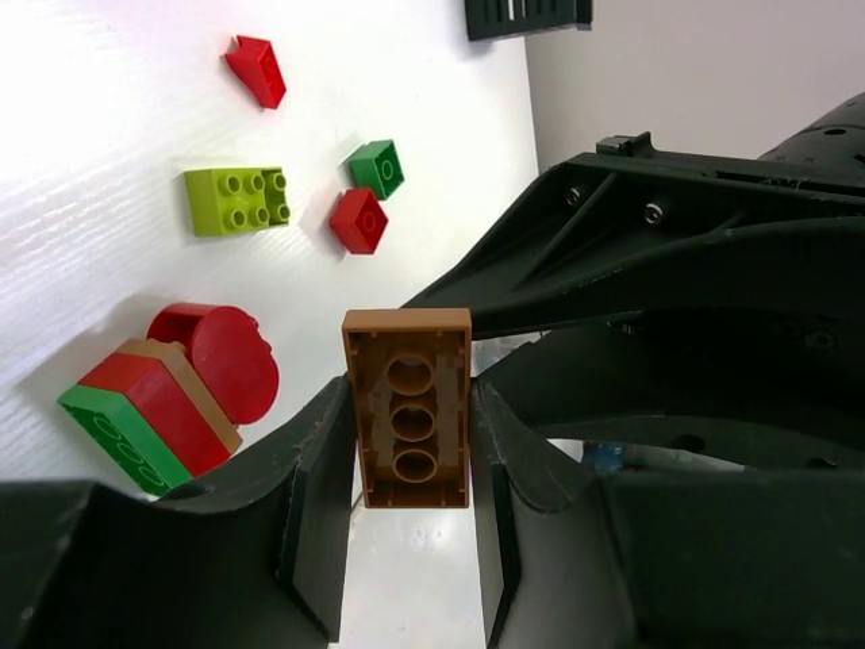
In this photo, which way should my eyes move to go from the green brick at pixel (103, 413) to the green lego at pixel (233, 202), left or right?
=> right
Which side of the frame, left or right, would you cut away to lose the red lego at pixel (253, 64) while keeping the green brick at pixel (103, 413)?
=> right
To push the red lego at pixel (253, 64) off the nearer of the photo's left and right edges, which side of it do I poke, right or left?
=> right
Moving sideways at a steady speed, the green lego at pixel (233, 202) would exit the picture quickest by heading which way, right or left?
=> left
